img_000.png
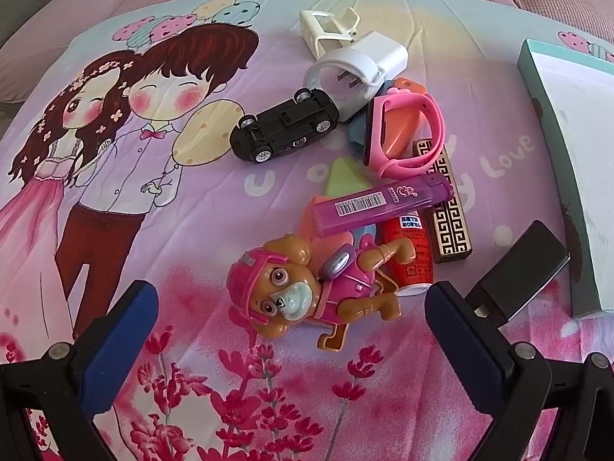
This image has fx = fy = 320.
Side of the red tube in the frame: right.
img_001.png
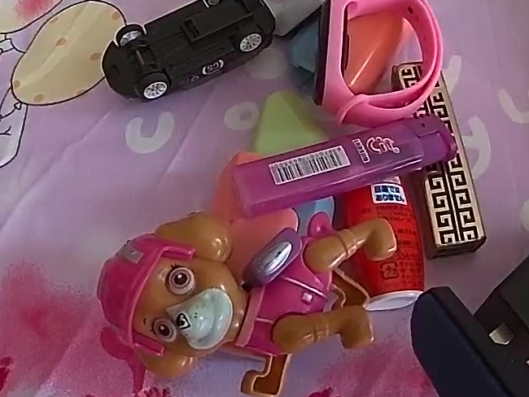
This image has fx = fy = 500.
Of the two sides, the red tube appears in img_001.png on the right.
